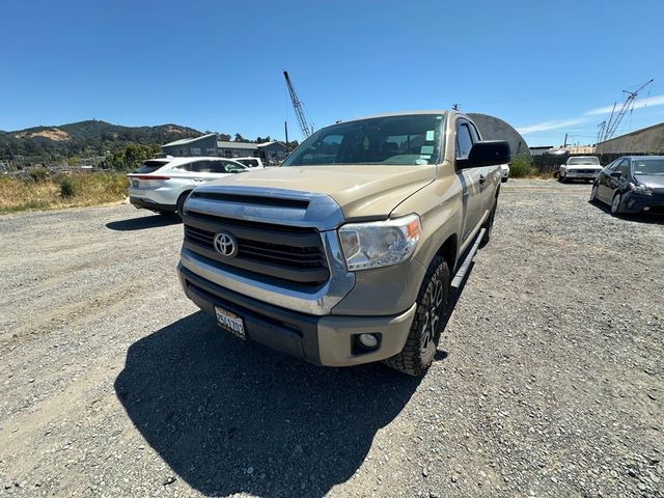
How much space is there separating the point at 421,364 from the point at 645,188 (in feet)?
28.1

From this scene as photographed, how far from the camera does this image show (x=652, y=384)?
2256 mm

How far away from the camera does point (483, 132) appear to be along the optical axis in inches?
1232

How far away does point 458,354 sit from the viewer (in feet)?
8.61

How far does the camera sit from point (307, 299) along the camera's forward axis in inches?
65.6

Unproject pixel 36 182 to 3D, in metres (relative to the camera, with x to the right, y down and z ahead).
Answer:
(-14.73, -3.34, 15.41)

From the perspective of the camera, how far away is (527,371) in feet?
7.86

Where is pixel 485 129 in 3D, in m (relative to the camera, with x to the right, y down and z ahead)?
(15.76, -12.34, 31.81)

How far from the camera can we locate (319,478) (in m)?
1.64

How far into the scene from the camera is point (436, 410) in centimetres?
206

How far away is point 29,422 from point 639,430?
3845 millimetres

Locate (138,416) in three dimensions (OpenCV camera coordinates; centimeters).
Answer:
(-128, 111, 204)

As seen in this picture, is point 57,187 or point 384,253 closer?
point 384,253

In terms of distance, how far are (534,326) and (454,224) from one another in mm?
1503

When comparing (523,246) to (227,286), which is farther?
(523,246)

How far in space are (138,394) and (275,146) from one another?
7755cm

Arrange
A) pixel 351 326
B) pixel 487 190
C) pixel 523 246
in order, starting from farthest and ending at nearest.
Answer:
pixel 523 246
pixel 487 190
pixel 351 326

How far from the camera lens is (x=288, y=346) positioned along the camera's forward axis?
5.80 ft

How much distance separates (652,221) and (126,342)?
34.3ft

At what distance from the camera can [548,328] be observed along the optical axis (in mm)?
2977

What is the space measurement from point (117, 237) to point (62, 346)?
4.72 meters

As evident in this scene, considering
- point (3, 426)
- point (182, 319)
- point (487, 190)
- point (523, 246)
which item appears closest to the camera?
point (3, 426)

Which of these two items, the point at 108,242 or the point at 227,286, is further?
the point at 108,242
